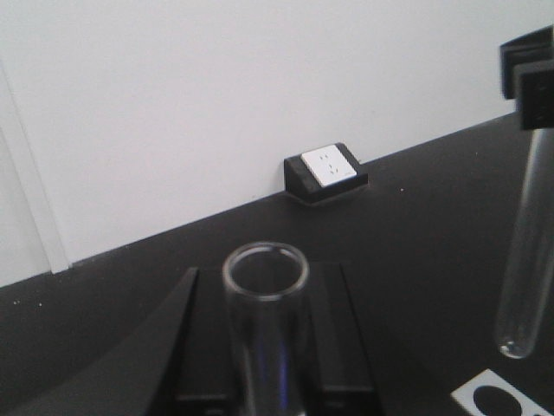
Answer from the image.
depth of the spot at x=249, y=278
~0.094 m.
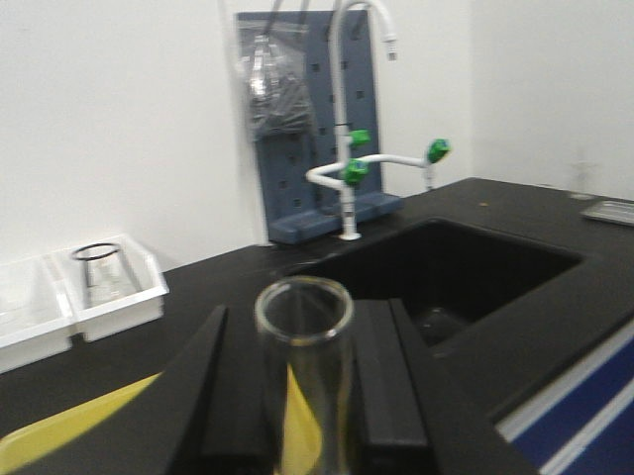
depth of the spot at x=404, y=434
~0.077 m.
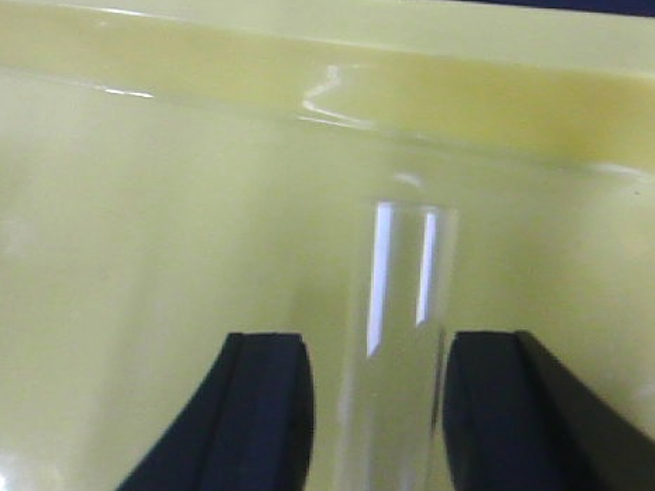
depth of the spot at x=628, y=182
~0.163 m.
